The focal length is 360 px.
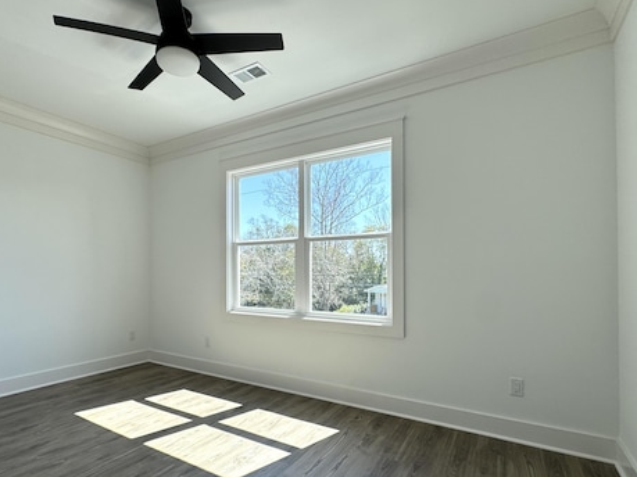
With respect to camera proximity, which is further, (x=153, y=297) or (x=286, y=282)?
(x=153, y=297)

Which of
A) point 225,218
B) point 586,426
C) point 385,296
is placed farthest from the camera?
point 225,218

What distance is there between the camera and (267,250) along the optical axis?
12.9ft

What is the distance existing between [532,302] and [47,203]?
178 inches

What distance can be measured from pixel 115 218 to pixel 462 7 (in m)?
4.02

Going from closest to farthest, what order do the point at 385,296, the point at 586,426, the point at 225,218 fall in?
1. the point at 586,426
2. the point at 385,296
3. the point at 225,218

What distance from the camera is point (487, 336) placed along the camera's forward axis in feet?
9.06

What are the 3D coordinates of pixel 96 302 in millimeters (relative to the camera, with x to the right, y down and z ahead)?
(-2637, 769, 3999)

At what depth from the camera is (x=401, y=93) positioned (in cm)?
322

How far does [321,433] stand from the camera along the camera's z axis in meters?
2.60

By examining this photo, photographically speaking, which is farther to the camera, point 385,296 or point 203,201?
point 203,201

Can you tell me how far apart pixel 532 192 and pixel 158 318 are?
4.20 metres

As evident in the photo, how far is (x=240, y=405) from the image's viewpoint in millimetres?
3057

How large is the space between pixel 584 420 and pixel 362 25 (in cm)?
295

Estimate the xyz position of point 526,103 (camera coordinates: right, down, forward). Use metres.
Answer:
(1.42, -0.92, 2.79)

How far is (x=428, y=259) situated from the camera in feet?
9.89

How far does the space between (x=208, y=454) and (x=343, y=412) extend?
1.23 m

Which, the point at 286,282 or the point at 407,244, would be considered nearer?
the point at 407,244

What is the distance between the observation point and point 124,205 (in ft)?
14.5

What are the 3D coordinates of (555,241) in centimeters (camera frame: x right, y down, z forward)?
(156, 4, 263)

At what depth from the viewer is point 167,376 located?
384 cm

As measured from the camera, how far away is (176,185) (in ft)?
14.8

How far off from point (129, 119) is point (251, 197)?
5.11ft
